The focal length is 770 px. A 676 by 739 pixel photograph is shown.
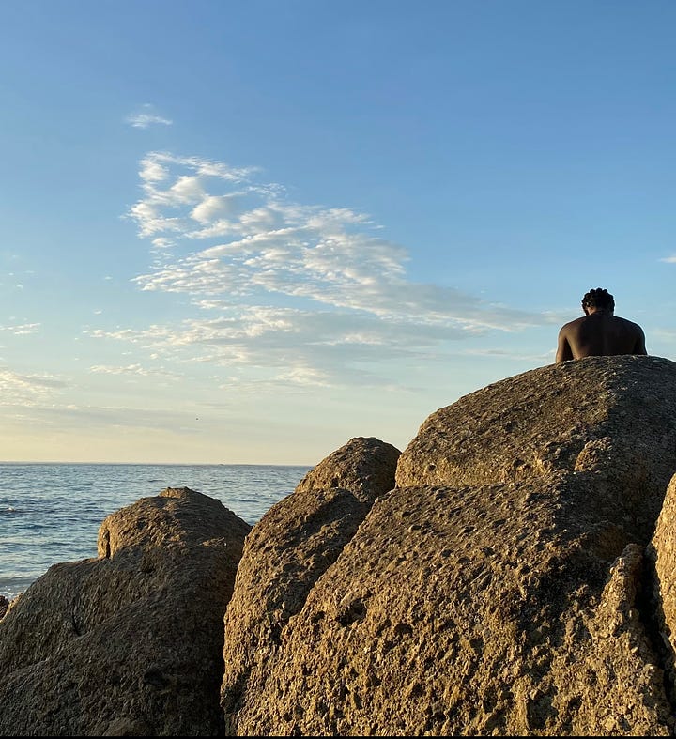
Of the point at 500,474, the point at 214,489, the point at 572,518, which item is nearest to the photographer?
the point at 572,518

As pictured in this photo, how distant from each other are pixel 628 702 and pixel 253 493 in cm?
4623

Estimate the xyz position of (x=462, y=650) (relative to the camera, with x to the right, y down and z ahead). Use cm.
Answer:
(51, 116, 318)

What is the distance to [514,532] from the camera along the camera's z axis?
346 cm

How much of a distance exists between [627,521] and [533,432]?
2.92ft

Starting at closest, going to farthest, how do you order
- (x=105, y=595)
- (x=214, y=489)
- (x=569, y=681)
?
1. (x=569, y=681)
2. (x=105, y=595)
3. (x=214, y=489)

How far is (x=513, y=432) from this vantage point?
4480 mm

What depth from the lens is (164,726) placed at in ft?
13.0

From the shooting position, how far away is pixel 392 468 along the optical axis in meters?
5.19

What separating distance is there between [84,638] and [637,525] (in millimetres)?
3156

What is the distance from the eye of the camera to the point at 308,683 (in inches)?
141

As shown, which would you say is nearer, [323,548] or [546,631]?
[546,631]

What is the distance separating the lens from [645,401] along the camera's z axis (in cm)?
447

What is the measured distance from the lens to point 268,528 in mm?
4727

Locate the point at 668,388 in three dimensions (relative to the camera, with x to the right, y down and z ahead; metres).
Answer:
(2.02, 0.11, 4.69)

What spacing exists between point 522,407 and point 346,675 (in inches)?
80.1

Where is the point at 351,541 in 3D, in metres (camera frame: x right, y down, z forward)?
(0.07, 0.93, 4.14)

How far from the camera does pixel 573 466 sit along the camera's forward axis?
3.96 meters

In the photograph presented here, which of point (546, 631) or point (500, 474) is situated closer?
point (546, 631)

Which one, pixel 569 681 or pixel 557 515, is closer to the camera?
pixel 569 681

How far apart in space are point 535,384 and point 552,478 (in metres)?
1.22

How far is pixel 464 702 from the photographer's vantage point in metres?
3.10

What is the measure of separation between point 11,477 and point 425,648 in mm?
83289
